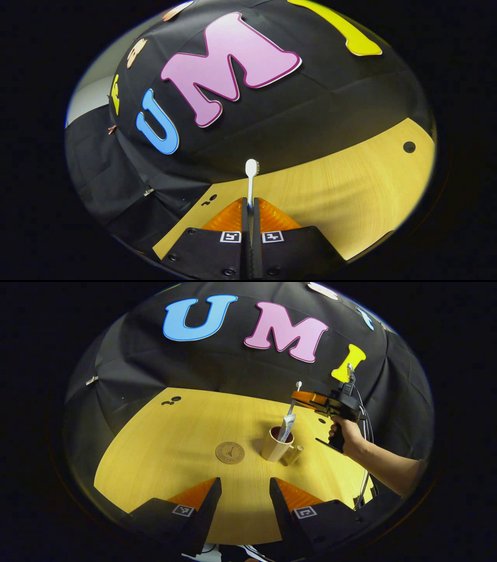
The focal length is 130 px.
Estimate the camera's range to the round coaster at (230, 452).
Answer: 350 millimetres
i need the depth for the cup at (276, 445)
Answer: 307 millimetres
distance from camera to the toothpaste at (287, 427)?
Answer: 287 millimetres
